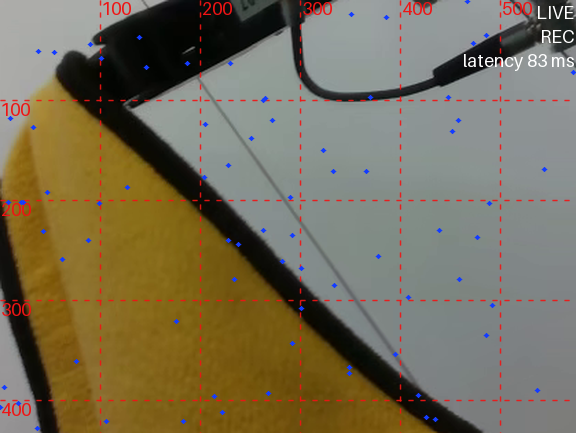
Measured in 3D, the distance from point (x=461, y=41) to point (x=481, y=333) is twenty-seven centimetres.
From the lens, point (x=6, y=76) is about fifty-seven centimetres away.
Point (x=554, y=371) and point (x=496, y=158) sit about eighteen centimetres from each other.
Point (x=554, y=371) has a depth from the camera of fifty-seven centimetres.
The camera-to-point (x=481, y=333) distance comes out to fifty-seven centimetres.
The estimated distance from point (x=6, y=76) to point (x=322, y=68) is twenty-four centimetres.
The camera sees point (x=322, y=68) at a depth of sixty-six centimetres.
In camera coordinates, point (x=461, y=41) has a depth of seventy-two centimetres.
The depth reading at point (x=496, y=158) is sixty-six centimetres.
